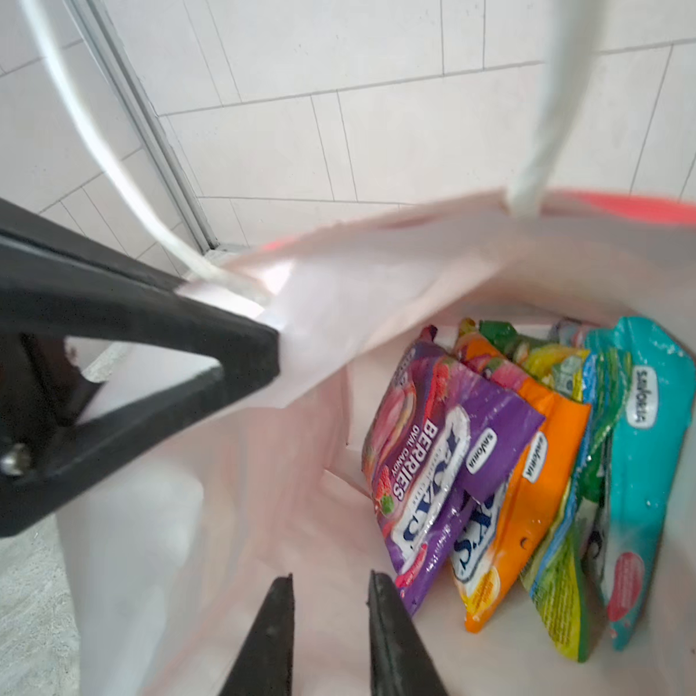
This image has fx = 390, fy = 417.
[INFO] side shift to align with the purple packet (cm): 6.3 to the right
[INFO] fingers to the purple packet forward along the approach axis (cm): 11.5
